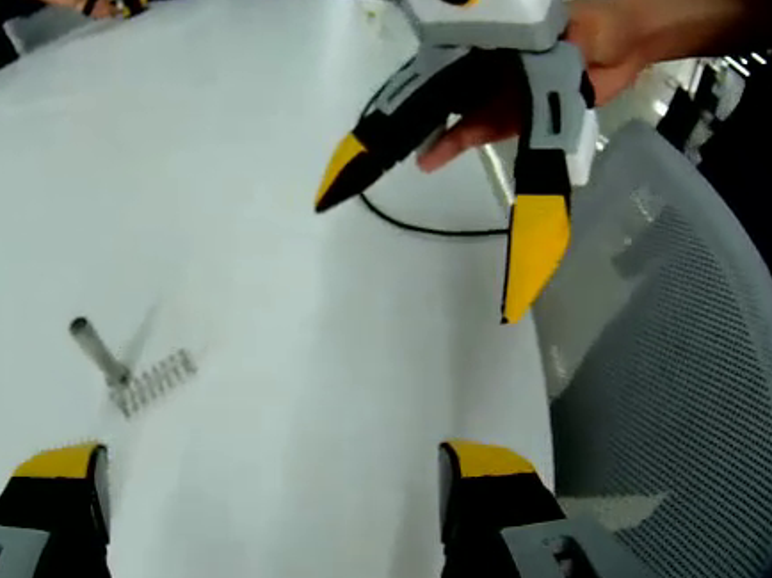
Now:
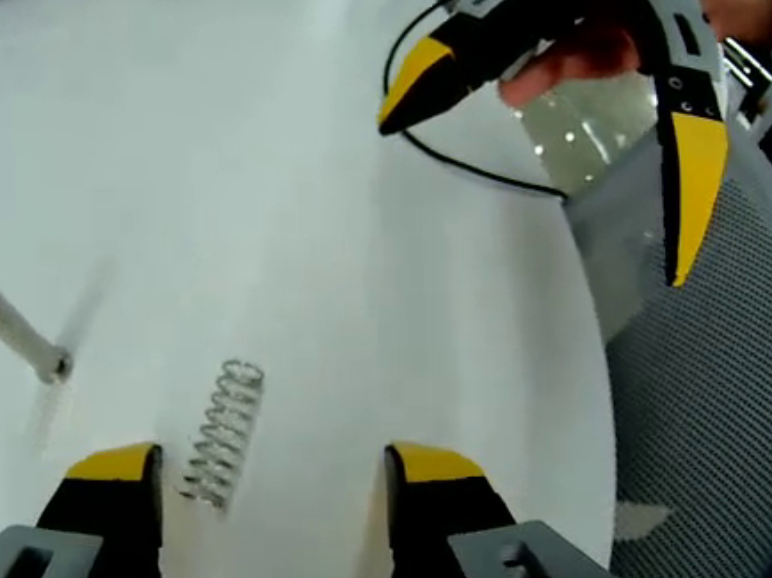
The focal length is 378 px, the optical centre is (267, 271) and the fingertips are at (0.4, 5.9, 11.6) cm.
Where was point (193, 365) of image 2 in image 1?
[239, 377]
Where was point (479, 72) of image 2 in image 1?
[390, 157]
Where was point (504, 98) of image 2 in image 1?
[423, 168]
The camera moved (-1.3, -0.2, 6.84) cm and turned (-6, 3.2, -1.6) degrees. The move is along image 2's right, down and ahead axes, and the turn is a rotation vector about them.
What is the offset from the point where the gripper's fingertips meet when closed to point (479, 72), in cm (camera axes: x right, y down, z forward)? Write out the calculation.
In image 1: (390, 157)
Lens distortion: too large to triangulate
Estimated depth ≈ 12.1 cm
Right of the camera ≈ 8.6 cm
Down from the camera ≈ -8.1 cm
Offset = (right, down, depth) - fingertips = (8.6, -8.1, 12.1) - (0.4, 5.9, 11.6) = (8.2, -14.0, 0.5) cm
Would the fingertips close on that exact spot? no
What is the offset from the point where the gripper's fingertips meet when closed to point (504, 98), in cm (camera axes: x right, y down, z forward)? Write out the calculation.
In image 1: (423, 168)
Lens distortion: too large to triangulate
Estimated depth ≈ 14.3 cm
Right of the camera ≈ 11.5 cm
Down from the camera ≈ -8.4 cm
Offset = (right, down, depth) - fingertips = (11.5, -8.4, 14.3) - (0.4, 5.9, 11.6) = (11.1, -14.3, 2.7) cm
Would the fingertips close on that exact spot? no
